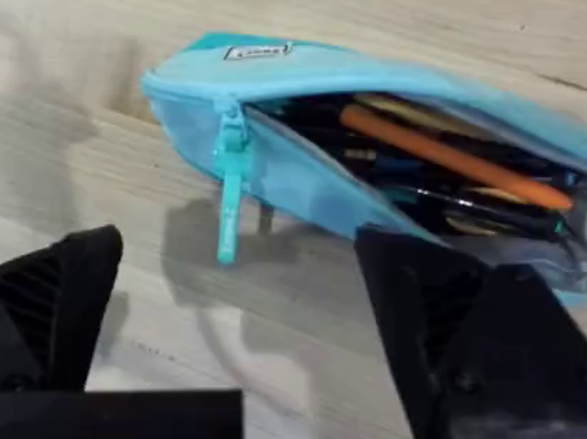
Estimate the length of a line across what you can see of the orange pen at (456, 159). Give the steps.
Real span ≈ 11.3 cm
Endpoints: (342, 111), (570, 208)
Apparent span = √((570 - 342)² + (208 - 111)²) = 248 px
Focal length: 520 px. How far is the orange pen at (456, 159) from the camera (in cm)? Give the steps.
Distance = focal length × real span / apparent span = 520 × 11.3 / 248 = 23.7 cm
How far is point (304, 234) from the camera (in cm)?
30.9
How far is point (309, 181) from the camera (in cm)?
23.2
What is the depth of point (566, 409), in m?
0.101
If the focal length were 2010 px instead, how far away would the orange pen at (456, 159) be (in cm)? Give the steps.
Distance = focal length × real span / apparent span = 2010 × 11.3 / 248 = 91.6 cm
